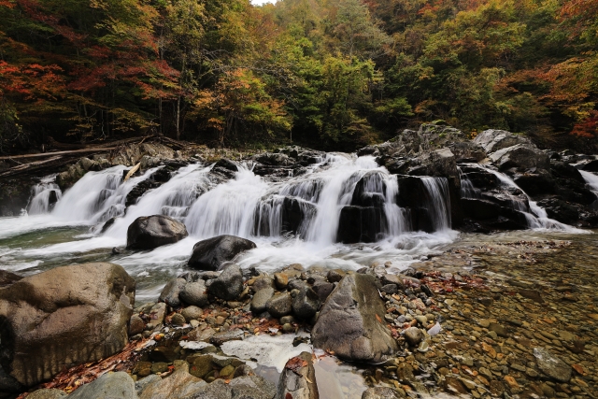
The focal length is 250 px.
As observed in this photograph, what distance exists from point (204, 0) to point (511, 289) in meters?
21.0

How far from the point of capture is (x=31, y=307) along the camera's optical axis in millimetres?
2520

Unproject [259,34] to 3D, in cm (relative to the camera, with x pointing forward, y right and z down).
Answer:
(2253, -358, -1492)

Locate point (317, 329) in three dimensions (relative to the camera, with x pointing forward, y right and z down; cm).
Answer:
(285, 21, 148)

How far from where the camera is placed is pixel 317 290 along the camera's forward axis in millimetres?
3633

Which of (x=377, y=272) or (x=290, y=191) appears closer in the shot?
(x=377, y=272)

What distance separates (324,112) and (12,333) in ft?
70.4

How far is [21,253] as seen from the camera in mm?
6609

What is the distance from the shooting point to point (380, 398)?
196 centimetres

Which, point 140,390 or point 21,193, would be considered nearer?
point 140,390

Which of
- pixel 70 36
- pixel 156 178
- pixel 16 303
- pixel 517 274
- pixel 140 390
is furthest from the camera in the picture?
pixel 70 36

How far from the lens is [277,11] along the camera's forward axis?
36156 mm

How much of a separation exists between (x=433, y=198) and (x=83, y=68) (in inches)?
743

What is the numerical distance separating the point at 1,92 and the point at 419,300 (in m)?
16.5

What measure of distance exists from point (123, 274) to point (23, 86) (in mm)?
15792

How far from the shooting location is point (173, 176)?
37.1ft

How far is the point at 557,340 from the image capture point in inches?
105

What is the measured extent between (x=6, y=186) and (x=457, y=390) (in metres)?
16.9

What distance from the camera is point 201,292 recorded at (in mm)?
3766

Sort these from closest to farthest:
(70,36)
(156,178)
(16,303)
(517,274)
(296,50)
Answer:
(16,303), (517,274), (156,178), (70,36), (296,50)

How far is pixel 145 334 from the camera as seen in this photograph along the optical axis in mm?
3070

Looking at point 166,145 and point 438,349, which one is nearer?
point 438,349

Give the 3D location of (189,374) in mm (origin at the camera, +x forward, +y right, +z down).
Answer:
(2285, -1005, 1599)
